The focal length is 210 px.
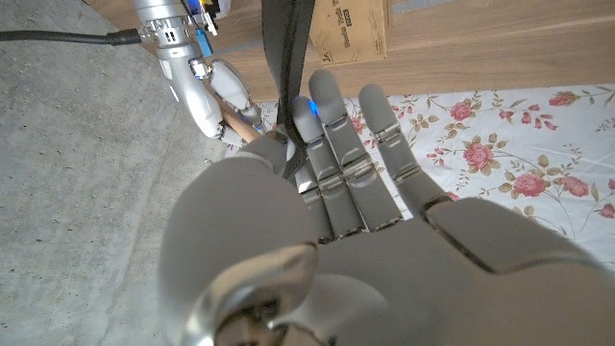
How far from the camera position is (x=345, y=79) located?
627mm

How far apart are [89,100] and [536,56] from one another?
1.104 metres

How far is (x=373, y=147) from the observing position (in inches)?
25.26

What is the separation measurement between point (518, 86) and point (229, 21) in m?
0.718

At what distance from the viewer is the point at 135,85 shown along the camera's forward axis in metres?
0.704

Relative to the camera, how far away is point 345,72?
0.601 m

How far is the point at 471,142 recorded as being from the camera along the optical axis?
52.9 centimetres

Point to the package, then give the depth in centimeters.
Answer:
(348,28), 39.5 centimeters

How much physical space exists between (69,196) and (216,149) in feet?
1.663

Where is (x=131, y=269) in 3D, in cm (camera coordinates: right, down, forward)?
(-60.7, 27.6, 73.2)

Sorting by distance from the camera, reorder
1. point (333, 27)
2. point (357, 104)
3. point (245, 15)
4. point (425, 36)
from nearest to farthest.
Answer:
point (333, 27) < point (425, 36) < point (245, 15) < point (357, 104)

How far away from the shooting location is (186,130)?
87.3cm

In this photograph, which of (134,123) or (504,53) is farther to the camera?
(134,123)

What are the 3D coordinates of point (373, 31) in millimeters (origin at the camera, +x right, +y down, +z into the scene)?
(121, -254, 389)

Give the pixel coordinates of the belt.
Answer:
[286, 58]

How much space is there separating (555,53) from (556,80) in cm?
8.4

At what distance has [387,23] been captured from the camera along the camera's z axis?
410 mm

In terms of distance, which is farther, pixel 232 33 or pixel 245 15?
pixel 232 33

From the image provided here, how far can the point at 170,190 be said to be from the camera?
82.8cm
